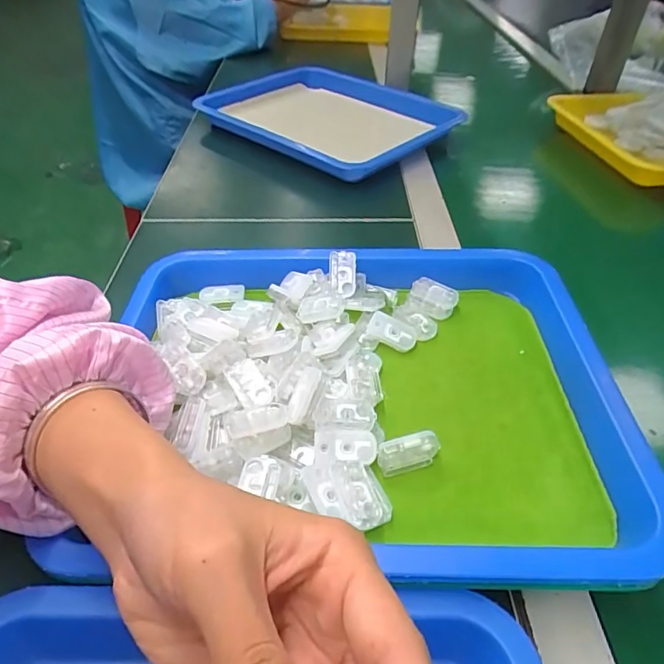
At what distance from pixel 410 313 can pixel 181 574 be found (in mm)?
283

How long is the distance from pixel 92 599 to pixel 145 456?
0.10 m

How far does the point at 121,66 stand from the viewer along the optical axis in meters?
1.07

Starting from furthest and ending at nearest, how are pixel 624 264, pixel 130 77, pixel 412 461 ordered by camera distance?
1. pixel 130 77
2. pixel 624 264
3. pixel 412 461

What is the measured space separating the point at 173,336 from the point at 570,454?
273 mm

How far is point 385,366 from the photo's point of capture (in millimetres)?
353

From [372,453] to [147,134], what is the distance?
1.12 meters

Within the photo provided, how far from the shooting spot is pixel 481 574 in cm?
22.2

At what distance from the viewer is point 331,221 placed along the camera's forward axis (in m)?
0.53

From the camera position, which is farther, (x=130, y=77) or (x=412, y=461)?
(x=130, y=77)

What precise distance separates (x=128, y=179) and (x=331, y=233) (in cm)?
95.4

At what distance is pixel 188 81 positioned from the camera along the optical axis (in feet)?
3.47

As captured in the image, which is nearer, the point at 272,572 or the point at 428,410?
the point at 272,572

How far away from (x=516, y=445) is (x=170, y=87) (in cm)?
109.2

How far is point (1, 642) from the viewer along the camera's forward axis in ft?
0.71

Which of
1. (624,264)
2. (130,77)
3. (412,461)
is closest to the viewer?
(412,461)

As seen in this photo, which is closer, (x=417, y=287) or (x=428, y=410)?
(x=428, y=410)

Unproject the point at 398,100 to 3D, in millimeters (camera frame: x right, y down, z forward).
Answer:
(100, -350, 732)

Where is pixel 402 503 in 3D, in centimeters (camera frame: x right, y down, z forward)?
(4.1, 10.0, 28.2)

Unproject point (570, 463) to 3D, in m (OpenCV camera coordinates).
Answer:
(0.143, 0.079, 0.291)

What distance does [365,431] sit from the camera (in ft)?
0.95

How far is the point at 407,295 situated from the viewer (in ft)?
1.32

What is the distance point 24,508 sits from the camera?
0.22 metres
